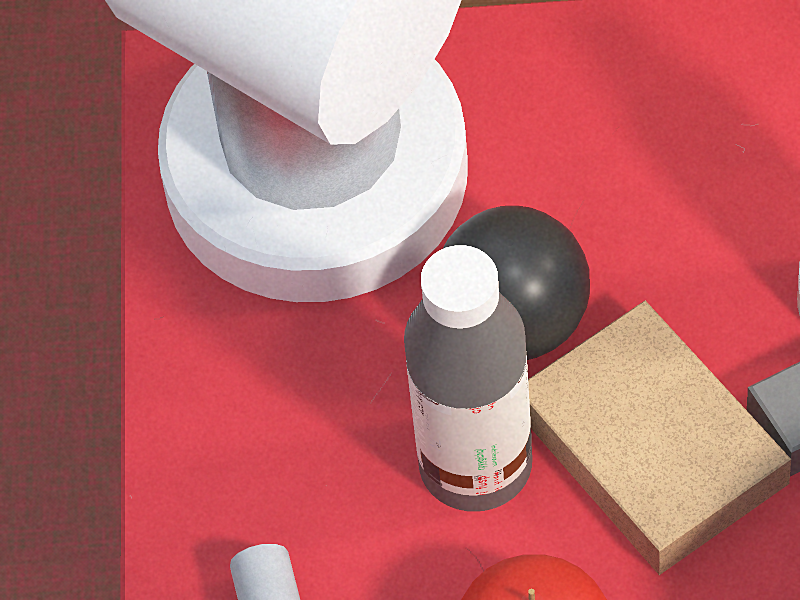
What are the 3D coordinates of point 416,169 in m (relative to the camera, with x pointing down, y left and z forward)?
(-0.057, -0.007, 1.505)

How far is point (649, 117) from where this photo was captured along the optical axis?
1.55 metres

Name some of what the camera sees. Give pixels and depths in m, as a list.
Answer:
- bottle (468,383): 1.365 m

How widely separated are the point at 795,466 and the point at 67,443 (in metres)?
1.04

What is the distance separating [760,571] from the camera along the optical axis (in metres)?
1.44

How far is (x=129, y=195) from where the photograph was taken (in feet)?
5.08

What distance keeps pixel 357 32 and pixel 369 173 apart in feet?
0.46

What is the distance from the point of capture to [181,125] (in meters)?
1.52

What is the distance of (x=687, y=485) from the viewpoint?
1.43m

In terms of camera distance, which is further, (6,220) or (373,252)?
(6,220)

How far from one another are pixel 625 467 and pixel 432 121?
186mm

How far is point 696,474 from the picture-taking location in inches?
56.43

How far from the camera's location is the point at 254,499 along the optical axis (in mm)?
1467

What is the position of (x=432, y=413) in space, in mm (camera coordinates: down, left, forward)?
(46, -13, 1393)

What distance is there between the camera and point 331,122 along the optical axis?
1386mm

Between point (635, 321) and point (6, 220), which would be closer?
point (635, 321)

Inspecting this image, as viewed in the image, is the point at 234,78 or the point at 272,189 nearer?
the point at 234,78

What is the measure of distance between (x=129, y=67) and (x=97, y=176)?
938mm
